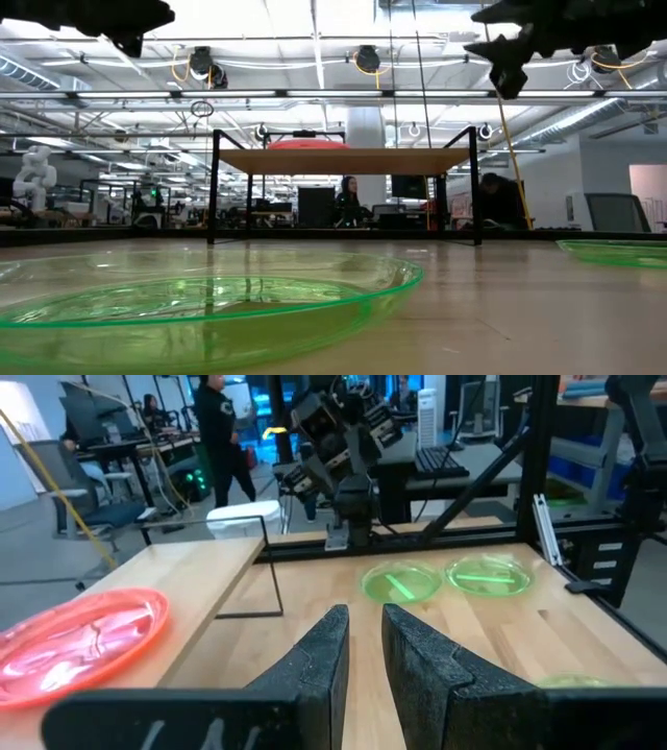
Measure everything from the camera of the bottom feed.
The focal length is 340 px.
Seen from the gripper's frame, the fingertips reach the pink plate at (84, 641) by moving 25 centimeters left, 12 centimeters down and 18 centimeters forward.
